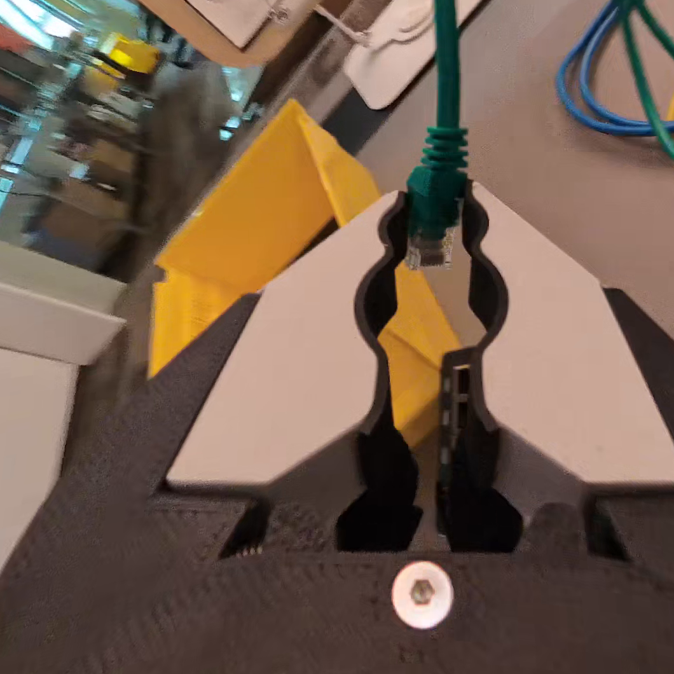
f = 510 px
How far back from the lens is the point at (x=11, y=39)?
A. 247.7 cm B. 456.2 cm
B
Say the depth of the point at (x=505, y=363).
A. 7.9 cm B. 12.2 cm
A
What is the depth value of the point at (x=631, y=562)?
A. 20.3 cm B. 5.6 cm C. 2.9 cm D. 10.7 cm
B
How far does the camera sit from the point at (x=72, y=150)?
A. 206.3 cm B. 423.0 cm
B
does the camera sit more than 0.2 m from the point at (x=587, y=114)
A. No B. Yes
B
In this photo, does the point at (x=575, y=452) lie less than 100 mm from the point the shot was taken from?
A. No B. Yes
B
